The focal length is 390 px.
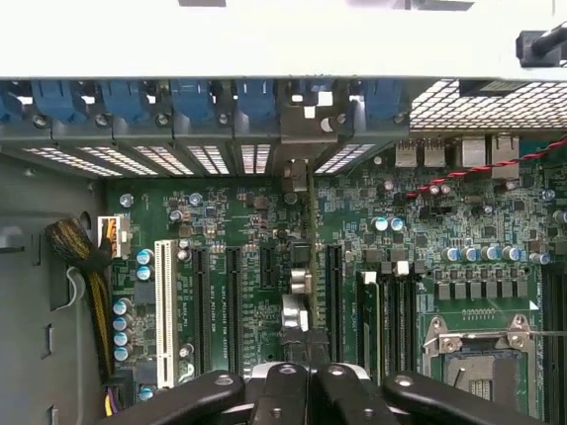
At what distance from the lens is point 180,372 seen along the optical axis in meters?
0.23

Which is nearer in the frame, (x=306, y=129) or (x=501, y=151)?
(x=306, y=129)

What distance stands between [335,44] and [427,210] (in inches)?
6.89

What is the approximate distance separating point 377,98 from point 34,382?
181mm

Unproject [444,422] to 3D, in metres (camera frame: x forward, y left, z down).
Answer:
(0.089, -0.038, 0.049)

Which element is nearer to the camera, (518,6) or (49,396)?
(49,396)

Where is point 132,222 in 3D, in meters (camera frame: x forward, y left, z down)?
(0.235, 0.092, 0.006)

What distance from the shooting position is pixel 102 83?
0.382ft

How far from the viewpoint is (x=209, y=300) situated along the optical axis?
0.24 m

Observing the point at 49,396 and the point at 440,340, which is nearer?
the point at 49,396

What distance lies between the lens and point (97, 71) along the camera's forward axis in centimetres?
9.1

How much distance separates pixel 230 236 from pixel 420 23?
0.555ft

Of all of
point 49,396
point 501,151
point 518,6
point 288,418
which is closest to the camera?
point 288,418

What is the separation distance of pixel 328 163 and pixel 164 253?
0.11m

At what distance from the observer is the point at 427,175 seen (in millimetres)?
246

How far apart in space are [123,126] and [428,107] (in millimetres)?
128

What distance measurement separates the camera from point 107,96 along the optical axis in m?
0.12

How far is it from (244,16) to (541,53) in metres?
0.08

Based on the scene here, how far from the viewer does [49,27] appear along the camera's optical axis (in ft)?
0.30

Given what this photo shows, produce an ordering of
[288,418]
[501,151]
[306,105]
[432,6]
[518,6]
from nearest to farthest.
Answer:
[288,418]
[306,105]
[501,151]
[432,6]
[518,6]

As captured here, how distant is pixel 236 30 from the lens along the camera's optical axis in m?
0.09

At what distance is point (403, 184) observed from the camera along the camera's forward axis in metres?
0.25

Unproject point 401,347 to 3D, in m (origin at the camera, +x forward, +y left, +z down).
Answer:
(0.243, -0.074, 0.085)
